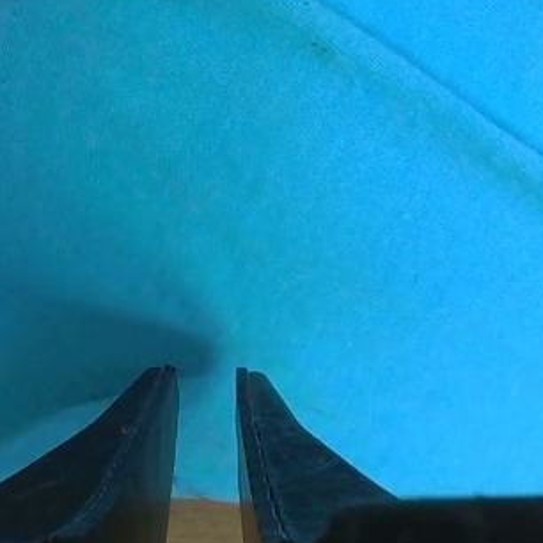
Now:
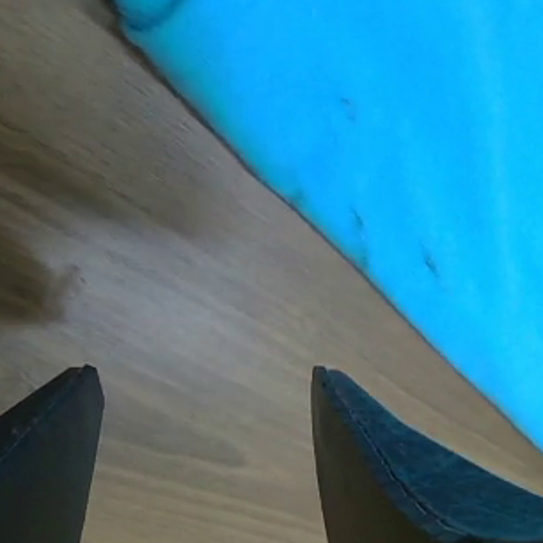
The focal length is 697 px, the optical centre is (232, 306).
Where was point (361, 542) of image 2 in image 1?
on the gripper
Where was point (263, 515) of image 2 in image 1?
out of view
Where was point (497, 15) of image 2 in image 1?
[229, 244]
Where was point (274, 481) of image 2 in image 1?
out of view
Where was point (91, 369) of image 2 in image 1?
on the gripper
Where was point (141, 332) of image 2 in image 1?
out of view
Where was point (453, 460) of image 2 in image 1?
on the gripper
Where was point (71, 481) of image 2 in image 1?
on the gripper
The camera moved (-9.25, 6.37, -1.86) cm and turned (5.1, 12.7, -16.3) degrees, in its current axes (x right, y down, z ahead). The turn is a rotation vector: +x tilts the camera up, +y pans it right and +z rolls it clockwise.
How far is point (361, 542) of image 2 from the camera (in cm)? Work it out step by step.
In image 1: it moves with the camera, so can't triangulate
Depth by eye ≈ 10.3 cm
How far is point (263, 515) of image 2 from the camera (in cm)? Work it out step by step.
In image 1: out of view, so can't triangulate
Depth by eye ≈ 22.7 cm
